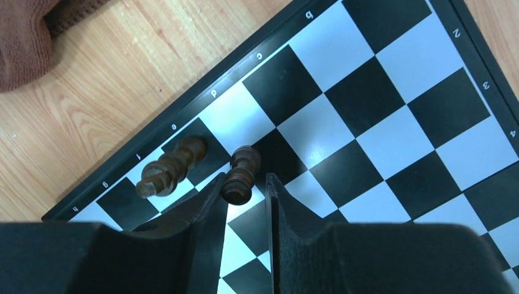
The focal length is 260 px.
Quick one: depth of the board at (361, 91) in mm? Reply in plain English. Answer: It's roughly 139 millimetres from the lens.
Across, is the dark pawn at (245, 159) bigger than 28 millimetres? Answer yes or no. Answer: No.
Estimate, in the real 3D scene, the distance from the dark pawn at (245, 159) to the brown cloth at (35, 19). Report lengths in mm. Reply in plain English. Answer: My estimate is 127 millimetres.
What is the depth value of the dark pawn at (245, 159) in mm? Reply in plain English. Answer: The depth is 139 millimetres.
